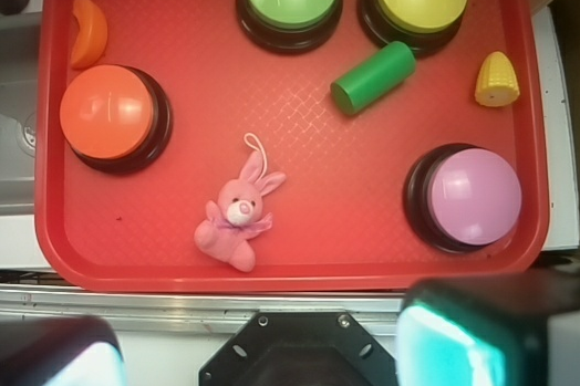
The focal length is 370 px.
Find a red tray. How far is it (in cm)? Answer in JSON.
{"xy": [113, 232], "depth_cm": 28.5}
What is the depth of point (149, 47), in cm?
29.4
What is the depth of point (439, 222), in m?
0.27
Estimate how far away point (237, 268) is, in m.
0.28
